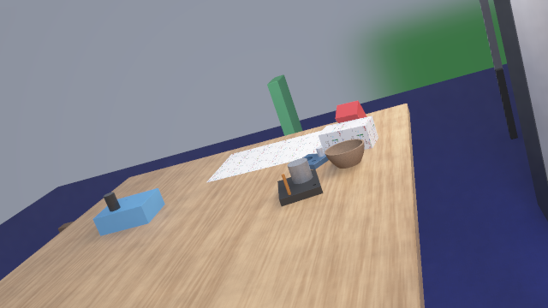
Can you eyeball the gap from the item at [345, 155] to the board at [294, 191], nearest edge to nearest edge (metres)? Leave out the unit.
0.033
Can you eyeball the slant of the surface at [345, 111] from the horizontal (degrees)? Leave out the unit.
31
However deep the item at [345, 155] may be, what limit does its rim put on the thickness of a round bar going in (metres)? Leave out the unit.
0.076
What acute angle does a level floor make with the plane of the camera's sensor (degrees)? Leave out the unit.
75
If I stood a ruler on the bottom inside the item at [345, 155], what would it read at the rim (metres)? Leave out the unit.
0.032
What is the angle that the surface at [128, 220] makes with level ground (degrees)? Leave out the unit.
90
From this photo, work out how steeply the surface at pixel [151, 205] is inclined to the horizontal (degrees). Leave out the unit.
90
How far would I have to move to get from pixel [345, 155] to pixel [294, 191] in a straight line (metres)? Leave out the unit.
0.131
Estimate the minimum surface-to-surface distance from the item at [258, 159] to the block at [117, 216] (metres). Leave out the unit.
0.119
